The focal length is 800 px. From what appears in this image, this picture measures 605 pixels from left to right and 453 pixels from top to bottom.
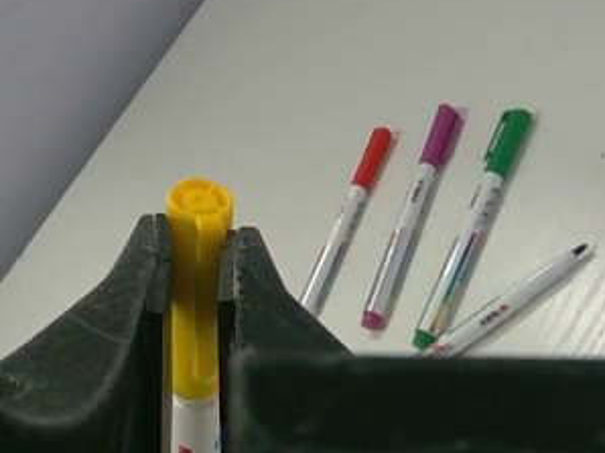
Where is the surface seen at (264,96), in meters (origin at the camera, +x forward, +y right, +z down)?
(0.620, -0.030, -0.102)

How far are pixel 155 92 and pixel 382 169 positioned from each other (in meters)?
0.33

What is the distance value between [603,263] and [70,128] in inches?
22.69

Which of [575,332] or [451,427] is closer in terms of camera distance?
[451,427]

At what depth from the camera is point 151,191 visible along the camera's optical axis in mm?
654

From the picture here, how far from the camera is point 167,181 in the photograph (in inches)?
25.38

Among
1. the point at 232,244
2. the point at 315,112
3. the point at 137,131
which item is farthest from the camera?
the point at 137,131

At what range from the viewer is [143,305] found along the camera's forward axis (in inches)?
4.01

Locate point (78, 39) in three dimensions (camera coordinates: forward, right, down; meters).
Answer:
(0.775, -0.226, -0.187)

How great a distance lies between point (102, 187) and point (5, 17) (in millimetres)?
193

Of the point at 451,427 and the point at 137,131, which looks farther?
the point at 137,131

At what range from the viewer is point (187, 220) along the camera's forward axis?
0.14m

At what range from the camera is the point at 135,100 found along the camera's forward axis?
2.522 feet

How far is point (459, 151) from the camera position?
459mm

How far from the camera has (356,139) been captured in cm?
52.2

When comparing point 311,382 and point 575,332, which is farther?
point 575,332

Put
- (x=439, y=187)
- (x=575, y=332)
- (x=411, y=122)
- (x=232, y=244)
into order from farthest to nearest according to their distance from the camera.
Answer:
(x=411, y=122) → (x=439, y=187) → (x=575, y=332) → (x=232, y=244)

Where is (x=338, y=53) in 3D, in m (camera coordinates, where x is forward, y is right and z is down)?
(0.587, 0.026, -0.128)

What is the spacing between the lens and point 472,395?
0.04 metres

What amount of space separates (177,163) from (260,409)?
62.6 centimetres

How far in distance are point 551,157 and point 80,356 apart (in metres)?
0.37

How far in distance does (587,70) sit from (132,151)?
415 millimetres

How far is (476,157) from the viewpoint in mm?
449
